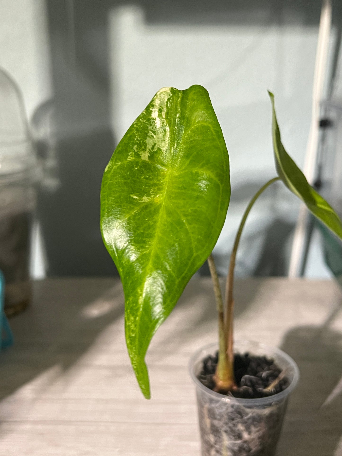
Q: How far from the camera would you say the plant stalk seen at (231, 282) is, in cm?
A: 37.4 cm.
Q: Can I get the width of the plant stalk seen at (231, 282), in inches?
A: Around 0.2 in, I'd say.
